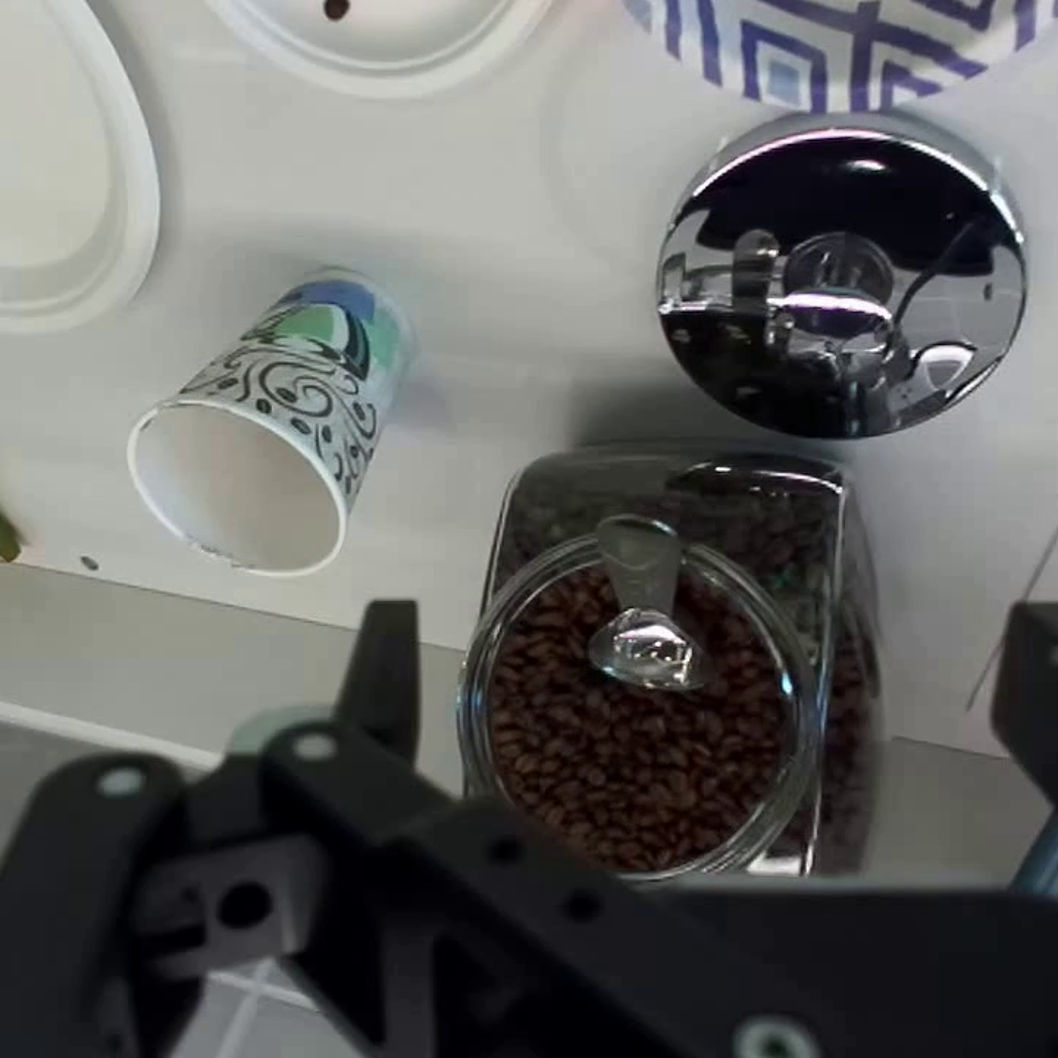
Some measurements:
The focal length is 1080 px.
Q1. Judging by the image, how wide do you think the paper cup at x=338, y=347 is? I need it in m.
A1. 0.074 metres

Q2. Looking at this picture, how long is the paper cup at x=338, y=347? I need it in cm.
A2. 12.7 centimetres

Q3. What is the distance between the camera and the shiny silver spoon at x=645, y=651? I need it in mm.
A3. 390 millimetres

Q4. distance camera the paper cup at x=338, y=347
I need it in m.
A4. 0.420 metres

